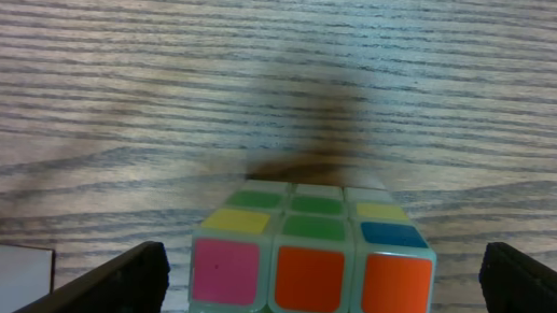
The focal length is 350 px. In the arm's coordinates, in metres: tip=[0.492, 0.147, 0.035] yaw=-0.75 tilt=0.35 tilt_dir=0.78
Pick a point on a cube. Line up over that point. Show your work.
Cube: at (311, 270)
Spot straight below the gripper: (318, 262)
Error right in the picture ≈ -0.001 m
Error up in the picture ≈ 0.006 m (measured parallel to the ground, though from here the point appears below the landing spot)
Picture right, in the arm's axes = (cos(yaw), sin(yaw)) = (cos(-0.75), sin(-0.75)) = (0.732, -0.682)
Picture up, in the arm's axes = (-sin(yaw), cos(yaw)) = (0.682, 0.732)
Move = error right × picture right + error up × picture up = -0.001 × (0.732, -0.682) + 0.006 × (0.682, 0.732) = (0.003, 0.005) m
Goal = tip + move = (0.492, 0.147) + (0.003, 0.005) = (0.495, 0.152) m
Length of the move = √(0.003² + 0.005²) = 0.006 m
Already lined up (within 0.02 m)? 0.006 < 0.02, so yes
